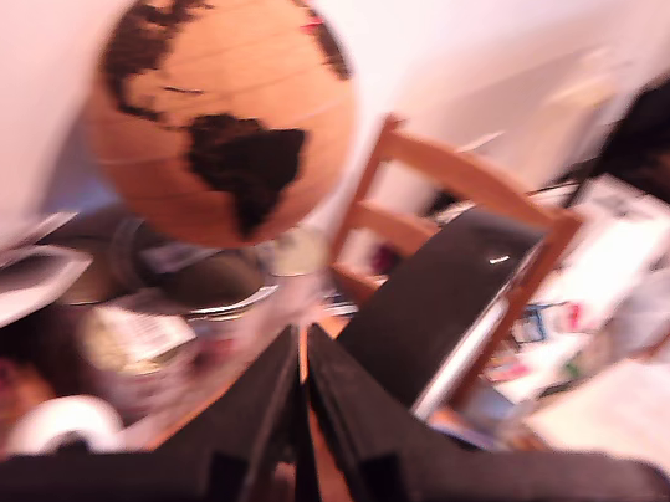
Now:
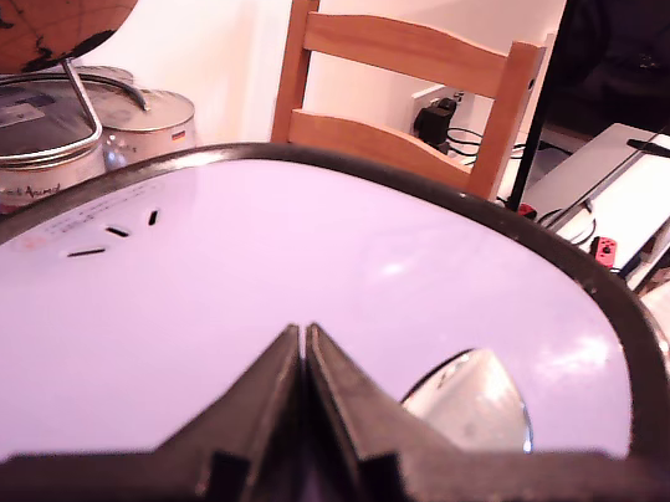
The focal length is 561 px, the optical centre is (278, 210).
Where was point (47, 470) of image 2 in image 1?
on the gripper
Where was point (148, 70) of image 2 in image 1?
hidden
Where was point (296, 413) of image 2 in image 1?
on the gripper
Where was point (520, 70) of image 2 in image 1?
[567, 234]
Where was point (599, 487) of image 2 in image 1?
on the gripper
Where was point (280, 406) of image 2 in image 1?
on the gripper
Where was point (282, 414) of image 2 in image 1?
on the gripper
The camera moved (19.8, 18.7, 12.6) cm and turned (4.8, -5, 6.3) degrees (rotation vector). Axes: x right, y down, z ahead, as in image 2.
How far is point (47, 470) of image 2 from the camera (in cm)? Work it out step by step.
In image 1: it moves with the camera, so can't triangulate
Depth by eye ≈ 5.7 cm
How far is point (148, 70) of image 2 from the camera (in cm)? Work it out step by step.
In image 1: hidden, so can't triangulate
Depth by eye ≈ 70.2 cm
